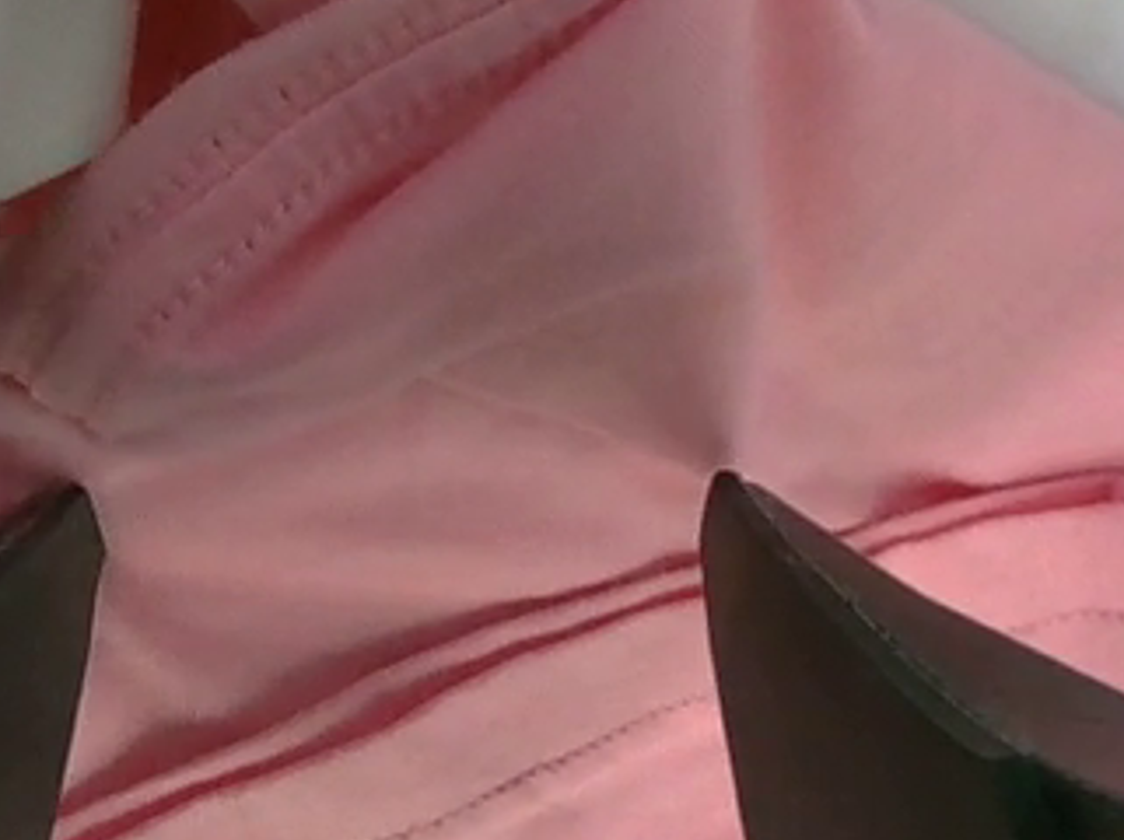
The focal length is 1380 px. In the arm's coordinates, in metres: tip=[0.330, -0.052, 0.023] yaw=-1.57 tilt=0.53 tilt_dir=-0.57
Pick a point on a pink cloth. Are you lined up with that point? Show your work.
Pink cloth: at (576, 197)
Spot straight below the gripper: (389, 524)
Error right in the image ≈ 0.013 m
Error up in the image ≈ 0.041 m
Image right, in the arm's axes = (cos(yaw), sin(yaw)) = (cos(-1.57), sin(-1.57)) = (0.001, -1.000)
Image up, in the arm's axes = (-sin(yaw), cos(yaw)) = (1.000, 0.001)
Move = error right × image right + error up × image up = 0.013 × (0.001, -1.000) + 0.041 × (1.000, 0.001) = (0.041, -0.013) m
Goal = tip + move = (0.330, -0.052) + (0.041, -0.013) = (0.371, -0.065) m
Distance to move = √(0.041² + (-0.013)²) = 0.043 m
Lined up (within 0.02 m)? 0.043 ≥ 0.02, so no
